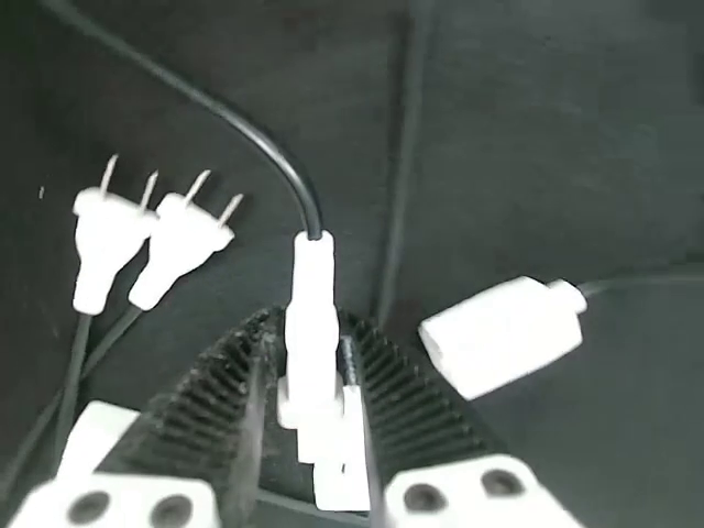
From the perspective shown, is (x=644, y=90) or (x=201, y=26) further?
(x=644, y=90)

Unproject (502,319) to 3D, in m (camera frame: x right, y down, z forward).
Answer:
(0.055, 0.022, 0.177)

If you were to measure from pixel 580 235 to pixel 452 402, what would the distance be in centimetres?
12.7

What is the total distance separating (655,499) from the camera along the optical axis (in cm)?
24.3

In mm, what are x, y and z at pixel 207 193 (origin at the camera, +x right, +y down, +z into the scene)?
(-48, -22, 172)

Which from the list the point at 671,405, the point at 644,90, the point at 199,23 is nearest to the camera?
the point at 199,23

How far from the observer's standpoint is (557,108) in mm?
180

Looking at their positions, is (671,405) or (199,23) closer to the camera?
(199,23)

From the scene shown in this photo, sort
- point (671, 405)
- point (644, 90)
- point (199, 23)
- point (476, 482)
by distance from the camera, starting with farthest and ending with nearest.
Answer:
point (671, 405) > point (644, 90) > point (199, 23) > point (476, 482)

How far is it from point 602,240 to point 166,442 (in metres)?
0.177

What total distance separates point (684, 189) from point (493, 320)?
96 mm

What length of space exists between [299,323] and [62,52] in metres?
0.115

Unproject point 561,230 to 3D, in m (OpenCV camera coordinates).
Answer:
(0.083, -0.010, 0.194)

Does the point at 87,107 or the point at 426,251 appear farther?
the point at 426,251

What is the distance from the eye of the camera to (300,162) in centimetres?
17.3

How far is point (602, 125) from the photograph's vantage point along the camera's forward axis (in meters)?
0.184

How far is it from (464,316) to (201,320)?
3.81 inches

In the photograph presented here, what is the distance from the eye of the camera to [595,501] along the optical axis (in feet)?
0.778

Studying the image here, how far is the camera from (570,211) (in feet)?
0.631

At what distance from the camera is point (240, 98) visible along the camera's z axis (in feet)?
0.539

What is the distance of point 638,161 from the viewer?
0.624 feet

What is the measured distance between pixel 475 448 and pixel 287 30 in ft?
0.442

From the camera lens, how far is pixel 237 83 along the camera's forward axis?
0.163 metres
